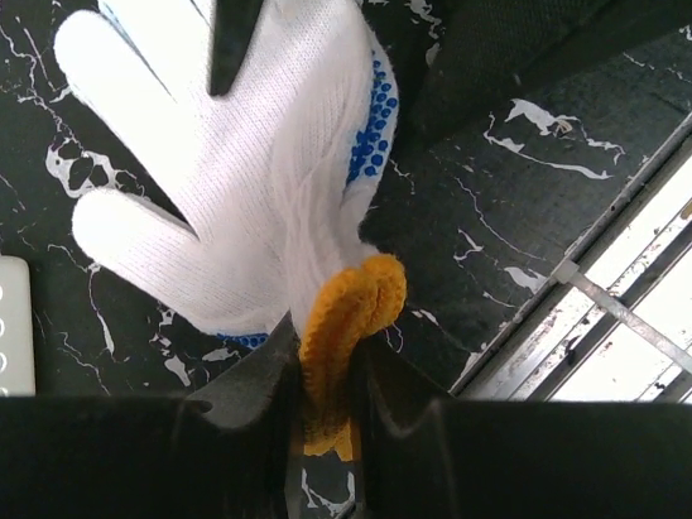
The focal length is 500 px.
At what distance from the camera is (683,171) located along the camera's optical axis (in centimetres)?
16.2

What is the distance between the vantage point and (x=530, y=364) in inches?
6.84

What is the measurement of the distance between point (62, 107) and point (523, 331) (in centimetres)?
21.9

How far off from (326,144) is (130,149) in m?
0.085

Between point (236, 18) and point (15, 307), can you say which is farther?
point (15, 307)

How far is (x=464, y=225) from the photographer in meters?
0.179

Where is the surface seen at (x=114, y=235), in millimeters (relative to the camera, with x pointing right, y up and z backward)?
(-94, 10, -196)

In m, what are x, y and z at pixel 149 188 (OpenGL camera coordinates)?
(-0.085, 0.030, -0.210)

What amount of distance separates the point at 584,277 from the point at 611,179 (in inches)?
1.33

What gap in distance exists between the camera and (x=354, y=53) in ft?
0.552

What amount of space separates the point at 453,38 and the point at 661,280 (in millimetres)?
106

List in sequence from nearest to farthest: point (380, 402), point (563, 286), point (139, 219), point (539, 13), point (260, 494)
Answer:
point (260, 494)
point (380, 402)
point (539, 13)
point (563, 286)
point (139, 219)

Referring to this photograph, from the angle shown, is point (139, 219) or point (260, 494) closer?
point (260, 494)

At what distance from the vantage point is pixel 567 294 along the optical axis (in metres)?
0.171

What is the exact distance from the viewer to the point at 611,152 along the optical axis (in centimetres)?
16.7

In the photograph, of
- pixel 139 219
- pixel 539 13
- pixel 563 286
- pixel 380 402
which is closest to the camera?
pixel 380 402

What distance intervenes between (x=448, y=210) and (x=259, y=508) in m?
0.136

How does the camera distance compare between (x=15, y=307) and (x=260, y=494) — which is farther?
(x=15, y=307)

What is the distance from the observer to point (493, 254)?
17.6cm

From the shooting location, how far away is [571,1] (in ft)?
0.309

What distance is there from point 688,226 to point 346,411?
0.416 ft

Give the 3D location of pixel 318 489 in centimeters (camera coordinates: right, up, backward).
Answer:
(-1.1, -9.0, -19.3)

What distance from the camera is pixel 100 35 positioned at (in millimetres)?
201
